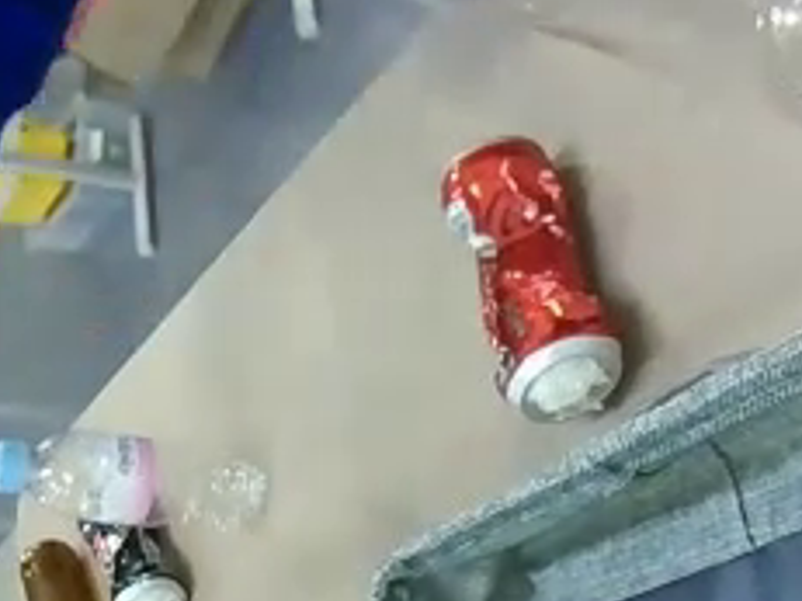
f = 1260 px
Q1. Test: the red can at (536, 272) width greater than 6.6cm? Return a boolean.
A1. false

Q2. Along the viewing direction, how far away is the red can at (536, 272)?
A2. about 51.9cm

